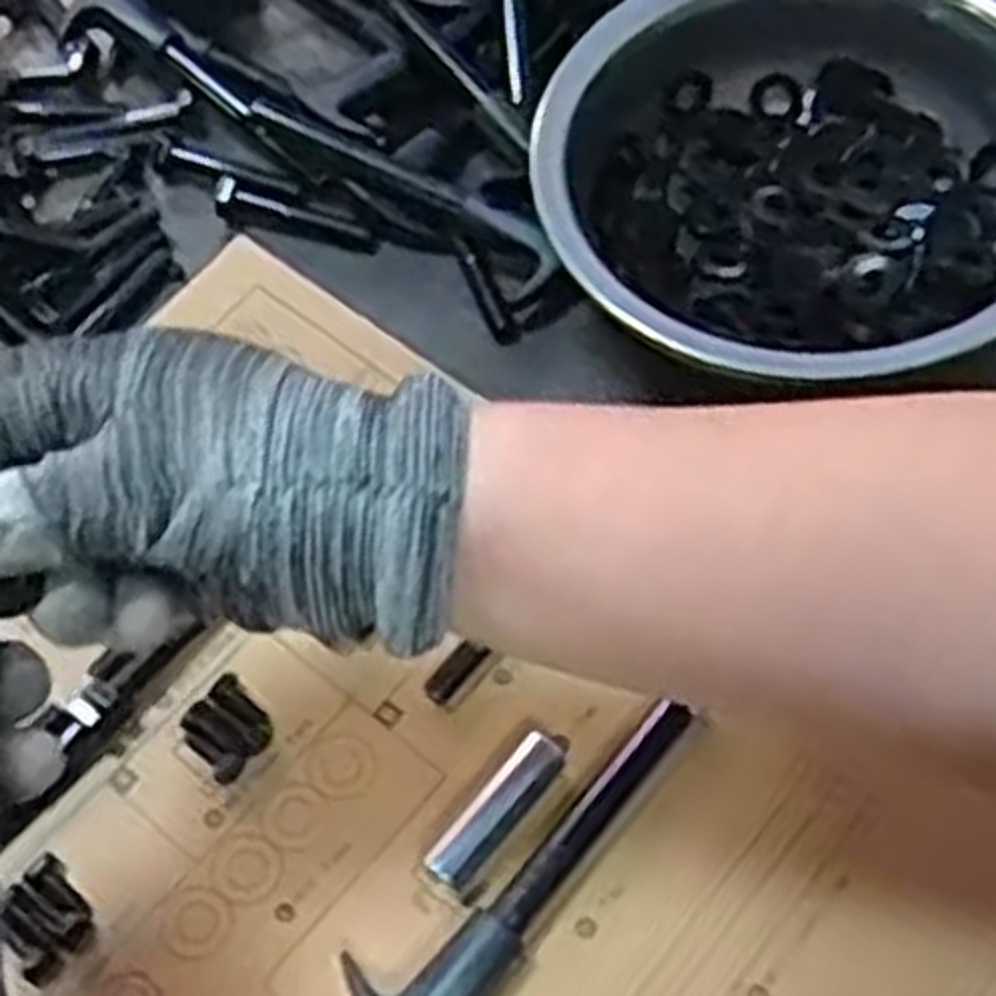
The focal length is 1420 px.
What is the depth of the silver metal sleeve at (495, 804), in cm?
39.8
